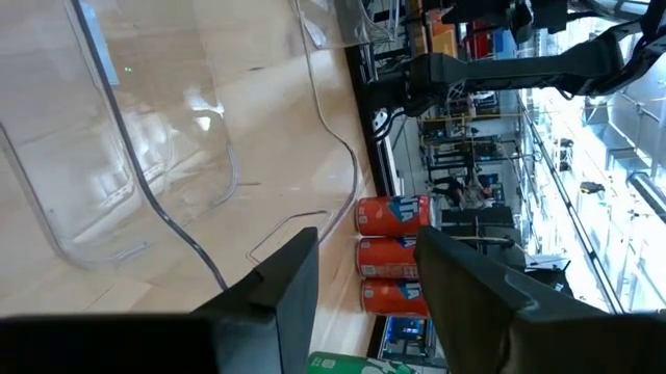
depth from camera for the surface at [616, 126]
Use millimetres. about 3907mm
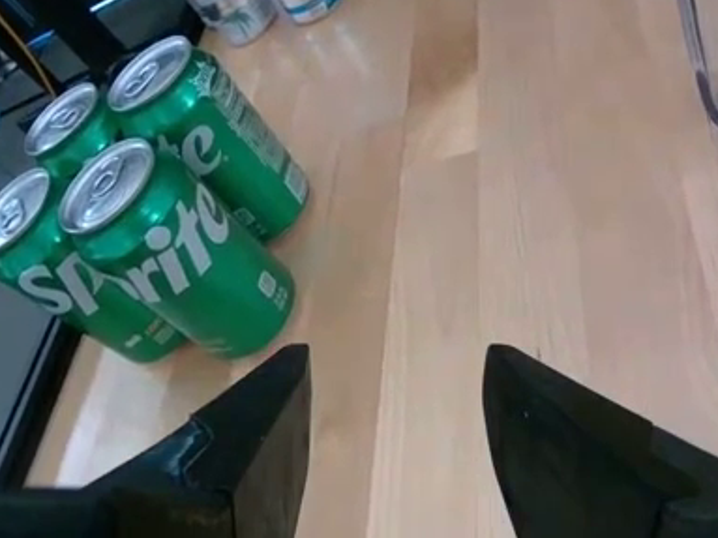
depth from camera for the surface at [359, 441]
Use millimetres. about 277mm
